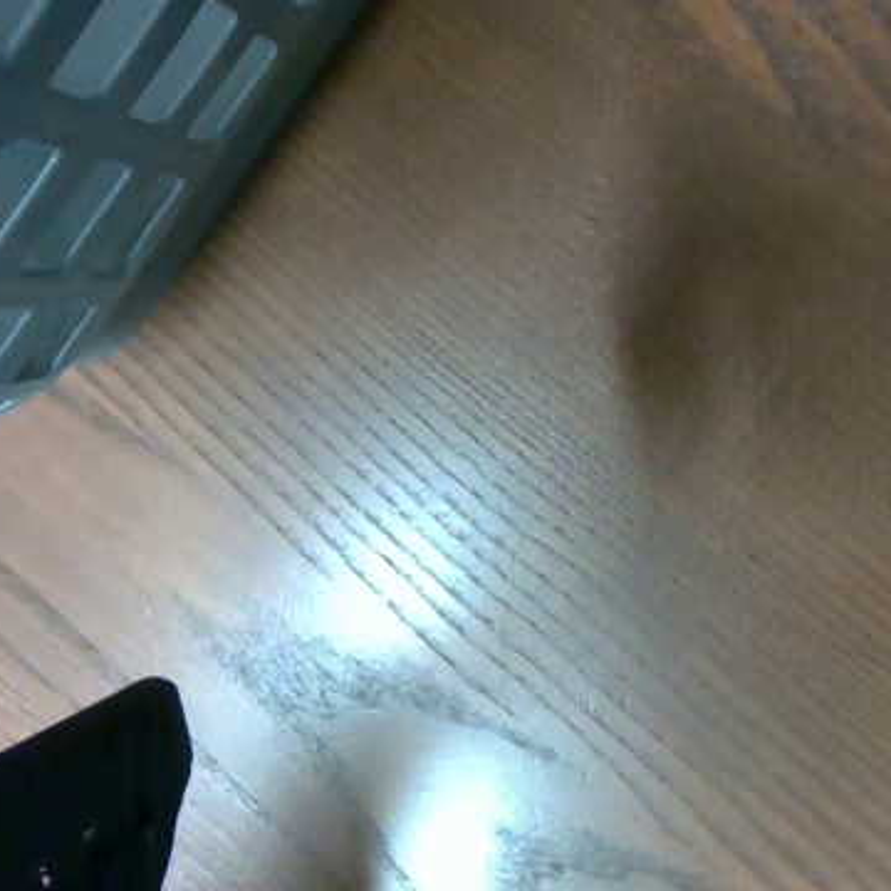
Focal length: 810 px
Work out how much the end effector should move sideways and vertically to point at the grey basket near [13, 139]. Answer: left: 9 cm, up: 6 cm
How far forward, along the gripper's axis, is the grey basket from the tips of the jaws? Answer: 6 cm
